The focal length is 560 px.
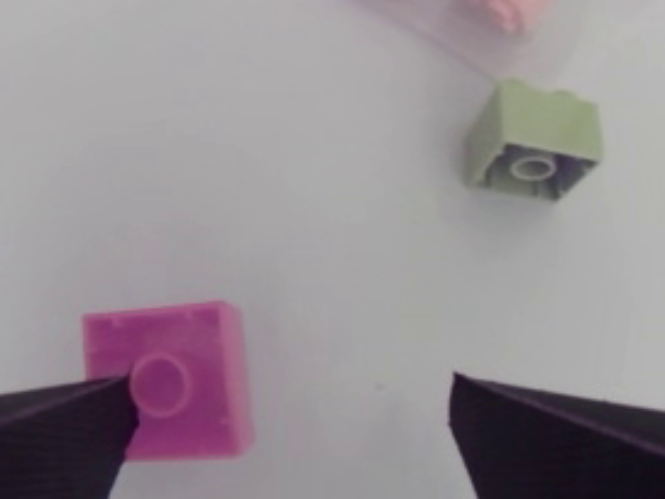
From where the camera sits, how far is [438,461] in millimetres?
139

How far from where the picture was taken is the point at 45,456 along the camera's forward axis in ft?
0.218

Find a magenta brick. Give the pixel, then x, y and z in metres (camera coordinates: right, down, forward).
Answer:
(172,377), at (-0.030, 0.024, 0.101)

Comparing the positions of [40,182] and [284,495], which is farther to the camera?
[40,182]

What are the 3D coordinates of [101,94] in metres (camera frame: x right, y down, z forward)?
(-0.074, -0.050, 0.164)

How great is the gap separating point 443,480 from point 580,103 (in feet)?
0.358

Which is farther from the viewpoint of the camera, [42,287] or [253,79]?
[253,79]

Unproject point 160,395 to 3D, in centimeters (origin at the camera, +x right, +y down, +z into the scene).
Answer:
(-3.2, 2.8, 10.0)

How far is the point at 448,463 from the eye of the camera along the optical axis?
0.456 feet

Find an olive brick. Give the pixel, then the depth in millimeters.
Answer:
(534,138), 136 millimeters

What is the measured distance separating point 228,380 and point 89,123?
10.5 cm

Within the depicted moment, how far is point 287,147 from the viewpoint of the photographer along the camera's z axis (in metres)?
0.164

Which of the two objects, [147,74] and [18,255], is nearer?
[18,255]

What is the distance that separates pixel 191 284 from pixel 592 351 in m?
0.118

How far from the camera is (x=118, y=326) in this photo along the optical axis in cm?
10.4

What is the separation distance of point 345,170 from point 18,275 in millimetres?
102

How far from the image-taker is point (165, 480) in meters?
0.131

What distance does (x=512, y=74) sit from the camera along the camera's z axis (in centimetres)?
18.0

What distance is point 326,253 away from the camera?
15.4 cm
